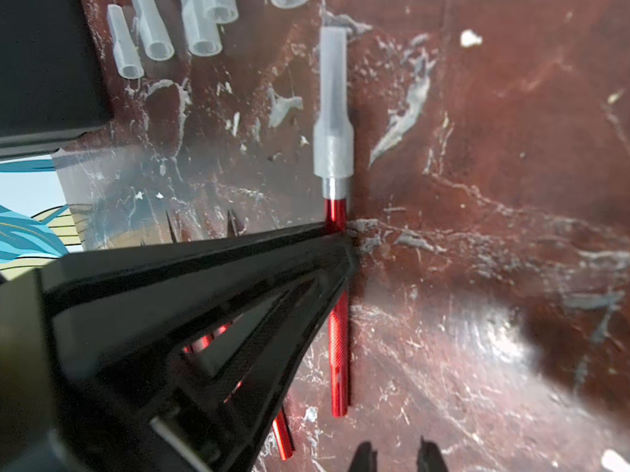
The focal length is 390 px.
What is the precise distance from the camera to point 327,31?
0.385 ft

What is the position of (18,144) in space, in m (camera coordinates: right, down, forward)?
(-0.230, -0.068, 0.370)

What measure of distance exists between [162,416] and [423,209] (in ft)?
0.271

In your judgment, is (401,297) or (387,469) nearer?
(401,297)

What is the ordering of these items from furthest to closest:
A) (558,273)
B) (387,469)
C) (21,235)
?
(21,235), (387,469), (558,273)

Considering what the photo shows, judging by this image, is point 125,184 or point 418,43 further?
point 125,184

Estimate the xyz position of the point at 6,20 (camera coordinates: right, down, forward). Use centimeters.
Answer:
(-19.5, -13.1, 30.3)

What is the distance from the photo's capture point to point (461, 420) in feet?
0.395

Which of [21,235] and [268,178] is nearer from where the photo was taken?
[268,178]

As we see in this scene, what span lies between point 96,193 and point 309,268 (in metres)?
0.440

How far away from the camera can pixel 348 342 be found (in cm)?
16.2

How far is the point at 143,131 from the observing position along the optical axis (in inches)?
11.74

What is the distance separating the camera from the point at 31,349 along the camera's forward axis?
0.306 ft

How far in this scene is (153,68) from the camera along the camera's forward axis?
251 mm

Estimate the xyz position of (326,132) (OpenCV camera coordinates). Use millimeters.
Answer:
(4, -29, 122)

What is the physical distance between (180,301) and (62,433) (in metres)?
0.035

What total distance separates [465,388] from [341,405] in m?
0.069

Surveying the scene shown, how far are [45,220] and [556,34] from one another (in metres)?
0.818

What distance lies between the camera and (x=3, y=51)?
303 mm

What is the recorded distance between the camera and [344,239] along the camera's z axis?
13.4 centimetres

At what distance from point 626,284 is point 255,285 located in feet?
0.306

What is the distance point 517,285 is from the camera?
9.2cm

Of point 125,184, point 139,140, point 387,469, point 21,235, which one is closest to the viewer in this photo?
point 387,469
